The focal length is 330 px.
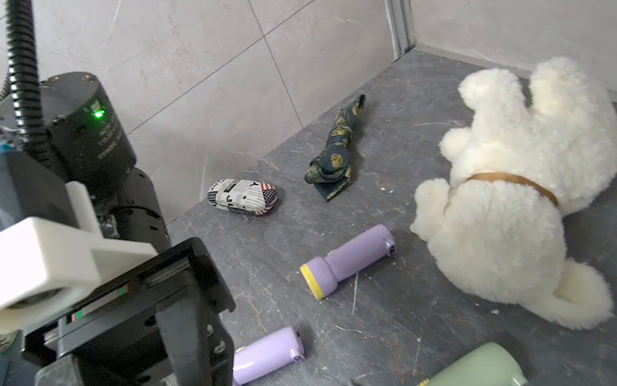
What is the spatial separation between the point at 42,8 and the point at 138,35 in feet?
0.485

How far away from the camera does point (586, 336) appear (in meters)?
0.329

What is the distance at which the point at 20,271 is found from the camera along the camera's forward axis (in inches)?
3.23

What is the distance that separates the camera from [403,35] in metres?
0.790

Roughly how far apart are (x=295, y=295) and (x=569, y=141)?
13.13 inches

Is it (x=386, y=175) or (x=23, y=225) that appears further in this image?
(x=386, y=175)

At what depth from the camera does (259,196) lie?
0.581 meters

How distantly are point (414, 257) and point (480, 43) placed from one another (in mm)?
420

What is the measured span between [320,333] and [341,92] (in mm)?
559

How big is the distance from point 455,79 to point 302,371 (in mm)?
524

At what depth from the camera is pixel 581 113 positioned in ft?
1.199

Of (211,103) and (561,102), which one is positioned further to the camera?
(211,103)

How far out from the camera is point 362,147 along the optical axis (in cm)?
61.2

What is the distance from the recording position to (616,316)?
0.333 meters

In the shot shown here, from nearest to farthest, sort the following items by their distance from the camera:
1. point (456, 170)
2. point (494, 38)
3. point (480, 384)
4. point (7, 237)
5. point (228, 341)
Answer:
point (7, 237)
point (228, 341)
point (480, 384)
point (456, 170)
point (494, 38)

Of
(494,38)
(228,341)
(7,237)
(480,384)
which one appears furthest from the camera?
(494,38)

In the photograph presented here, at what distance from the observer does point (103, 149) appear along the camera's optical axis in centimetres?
18.0

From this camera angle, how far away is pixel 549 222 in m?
0.331

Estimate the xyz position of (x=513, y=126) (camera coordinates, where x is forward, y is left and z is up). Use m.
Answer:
(0.367, -0.197, 0.060)

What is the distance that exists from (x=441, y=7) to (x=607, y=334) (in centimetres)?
56.6

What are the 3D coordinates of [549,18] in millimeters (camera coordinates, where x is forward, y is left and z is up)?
(534, -329, 225)

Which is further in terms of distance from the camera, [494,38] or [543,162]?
[494,38]

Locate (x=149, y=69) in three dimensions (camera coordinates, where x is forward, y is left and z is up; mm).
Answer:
(602, 306, 219)
